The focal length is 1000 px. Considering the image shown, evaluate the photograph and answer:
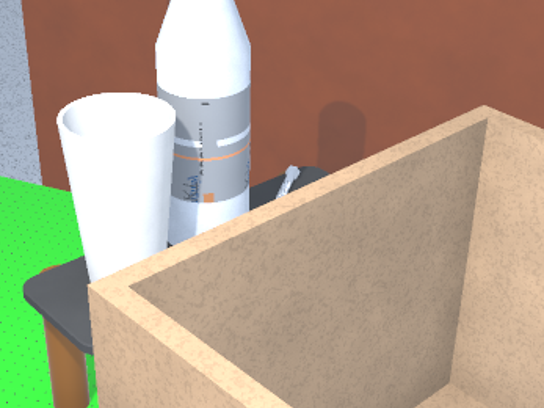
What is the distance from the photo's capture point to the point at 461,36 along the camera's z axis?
937mm

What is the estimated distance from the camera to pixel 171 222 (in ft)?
2.228

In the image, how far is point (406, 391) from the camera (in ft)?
2.267

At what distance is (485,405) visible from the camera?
712 millimetres

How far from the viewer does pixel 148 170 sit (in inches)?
23.16

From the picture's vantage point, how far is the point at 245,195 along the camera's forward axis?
2.226 feet
